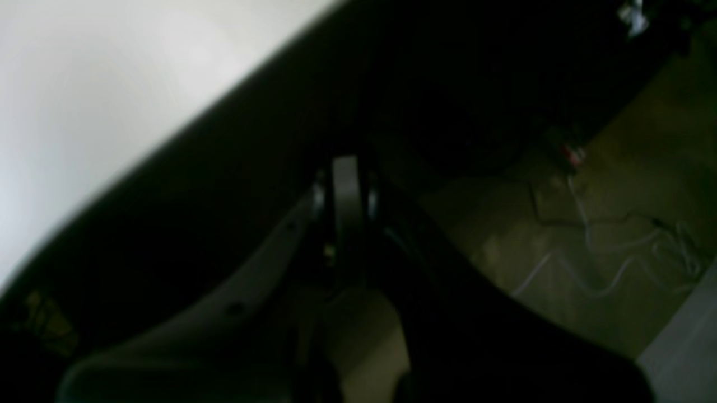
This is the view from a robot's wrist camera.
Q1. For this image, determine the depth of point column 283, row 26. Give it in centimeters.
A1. Roughly 13.9 centimeters.

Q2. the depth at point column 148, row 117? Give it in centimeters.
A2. Somewhere near 13.1 centimeters.

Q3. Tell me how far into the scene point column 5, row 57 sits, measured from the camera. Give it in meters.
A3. Roughly 0.124 meters from the viewpoint.

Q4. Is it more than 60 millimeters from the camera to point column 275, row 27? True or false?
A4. True

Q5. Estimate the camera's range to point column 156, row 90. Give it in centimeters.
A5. It's roughly 13.2 centimeters from the lens.

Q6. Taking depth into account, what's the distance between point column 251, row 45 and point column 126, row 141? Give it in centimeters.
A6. About 6.8 centimeters, straight-line.

